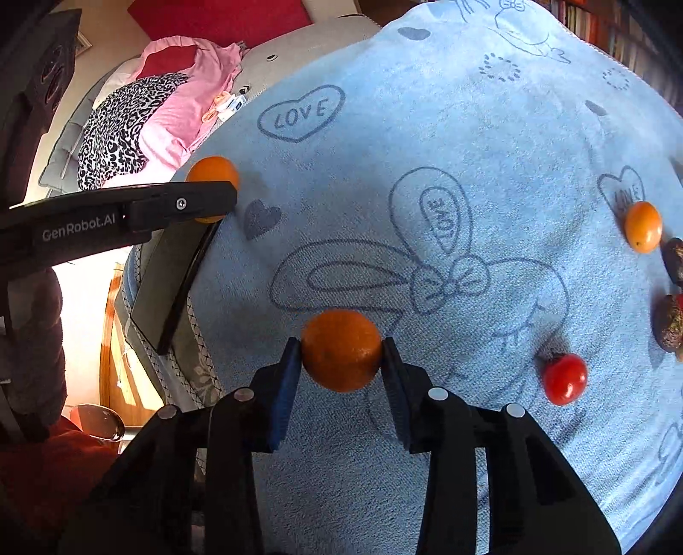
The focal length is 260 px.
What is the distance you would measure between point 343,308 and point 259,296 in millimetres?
62

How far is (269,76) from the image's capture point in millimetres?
1033

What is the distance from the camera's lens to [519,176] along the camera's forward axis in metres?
0.147

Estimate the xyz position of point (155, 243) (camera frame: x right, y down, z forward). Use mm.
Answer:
(-194, -39, 227)

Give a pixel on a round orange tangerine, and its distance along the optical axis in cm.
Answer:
(342, 350), 10.1 cm

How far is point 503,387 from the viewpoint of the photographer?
11.3cm

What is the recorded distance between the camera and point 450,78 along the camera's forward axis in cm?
18.3

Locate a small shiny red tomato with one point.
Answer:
(564, 379)

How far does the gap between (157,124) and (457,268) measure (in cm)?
126.1

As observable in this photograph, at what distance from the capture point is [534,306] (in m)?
0.121

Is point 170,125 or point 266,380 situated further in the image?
point 170,125

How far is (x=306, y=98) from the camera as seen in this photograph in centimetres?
19.3

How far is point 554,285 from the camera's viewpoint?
0.394 ft

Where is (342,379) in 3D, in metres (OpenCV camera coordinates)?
(0.002, 0.041, 0.102)

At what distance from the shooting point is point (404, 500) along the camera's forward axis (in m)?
0.106

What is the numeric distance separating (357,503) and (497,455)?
0.354ft

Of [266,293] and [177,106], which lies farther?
[177,106]

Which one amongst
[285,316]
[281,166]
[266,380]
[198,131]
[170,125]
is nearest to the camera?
[266,380]

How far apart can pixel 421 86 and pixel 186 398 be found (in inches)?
13.71
